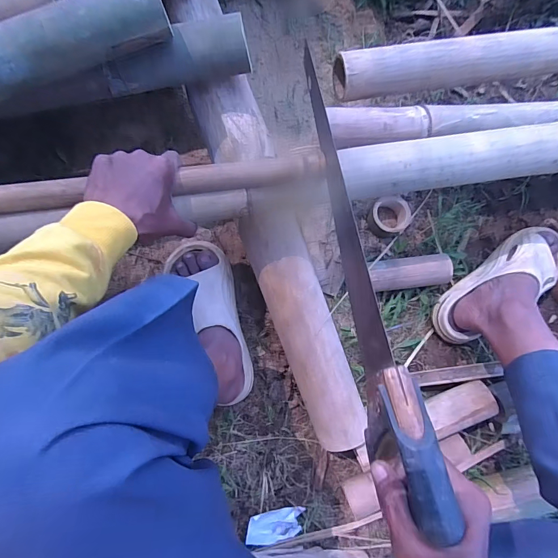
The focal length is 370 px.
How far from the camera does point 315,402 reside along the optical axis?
0.560 metres

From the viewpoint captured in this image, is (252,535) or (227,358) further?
(252,535)

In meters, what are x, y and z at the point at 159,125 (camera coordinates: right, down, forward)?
(-0.195, -0.249, 0.626)

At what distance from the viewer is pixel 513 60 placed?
1.743ft

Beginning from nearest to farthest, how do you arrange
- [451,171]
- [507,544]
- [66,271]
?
[66,271] → [507,544] → [451,171]

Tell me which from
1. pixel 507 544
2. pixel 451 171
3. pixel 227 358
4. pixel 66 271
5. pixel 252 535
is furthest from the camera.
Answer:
pixel 252 535

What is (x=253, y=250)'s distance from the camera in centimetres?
54.8

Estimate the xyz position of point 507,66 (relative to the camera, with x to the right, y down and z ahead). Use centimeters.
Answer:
(32.3, -29.8, 53.6)

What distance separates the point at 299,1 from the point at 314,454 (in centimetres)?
80.1

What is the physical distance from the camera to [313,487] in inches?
24.35

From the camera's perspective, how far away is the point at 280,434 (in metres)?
0.620

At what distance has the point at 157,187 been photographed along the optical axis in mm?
388

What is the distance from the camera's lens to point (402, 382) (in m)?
0.288

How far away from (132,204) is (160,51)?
19.8 cm

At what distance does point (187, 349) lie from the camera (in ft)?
1.196

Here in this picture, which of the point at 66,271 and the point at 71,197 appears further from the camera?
the point at 71,197

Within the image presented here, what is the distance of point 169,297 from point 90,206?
4.37 inches

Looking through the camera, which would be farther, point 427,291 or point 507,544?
point 427,291

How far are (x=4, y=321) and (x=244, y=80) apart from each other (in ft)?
1.393

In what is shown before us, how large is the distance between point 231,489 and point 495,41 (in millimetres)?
774

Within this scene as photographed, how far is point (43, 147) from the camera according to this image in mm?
600

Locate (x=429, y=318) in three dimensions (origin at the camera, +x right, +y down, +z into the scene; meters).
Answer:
(0.265, 0.072, 0.646)

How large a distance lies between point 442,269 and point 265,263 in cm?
29.6
